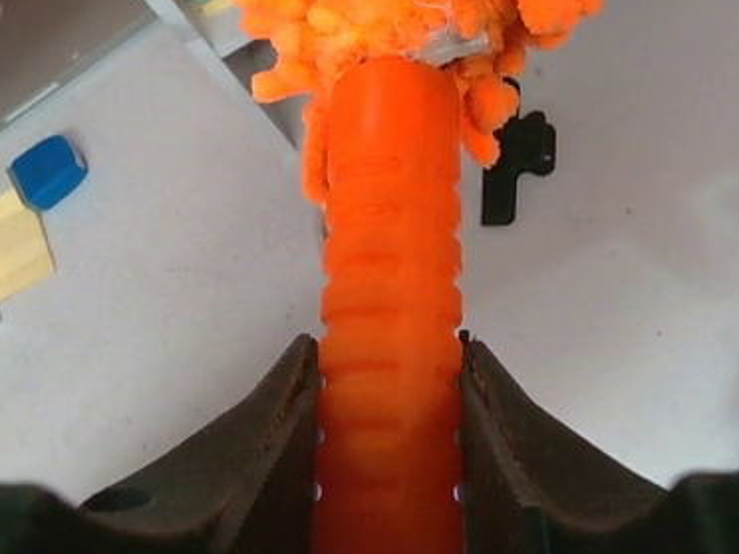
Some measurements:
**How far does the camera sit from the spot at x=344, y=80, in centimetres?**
14.2 cm.

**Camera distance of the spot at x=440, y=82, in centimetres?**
Maybe 13.9 cm.

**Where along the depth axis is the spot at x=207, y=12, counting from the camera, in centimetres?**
Close to 42.5 cm.

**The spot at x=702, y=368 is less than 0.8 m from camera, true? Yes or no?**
Yes

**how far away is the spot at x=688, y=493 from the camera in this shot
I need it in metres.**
It's 0.039 m away.

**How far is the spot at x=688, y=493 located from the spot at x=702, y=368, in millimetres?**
About 413 mm apart.

